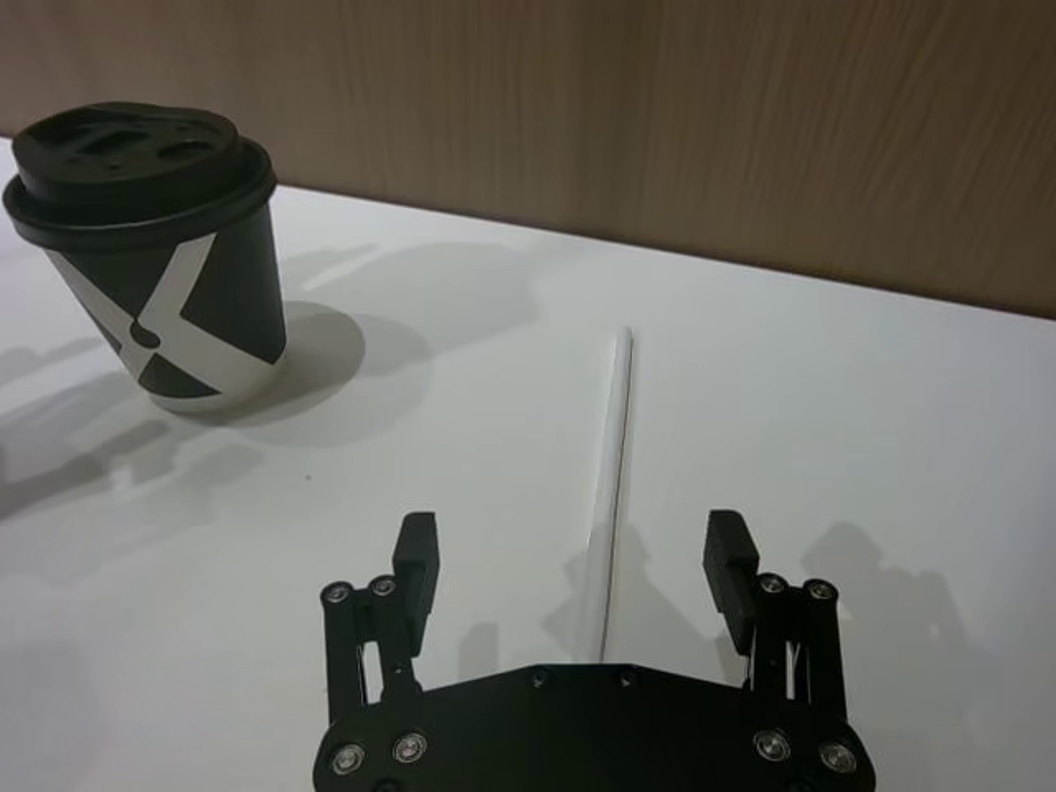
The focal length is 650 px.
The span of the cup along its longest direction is twelve centimetres.
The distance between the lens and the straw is twenty-eight centimetres.
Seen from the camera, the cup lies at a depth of twenty-two centimetres.
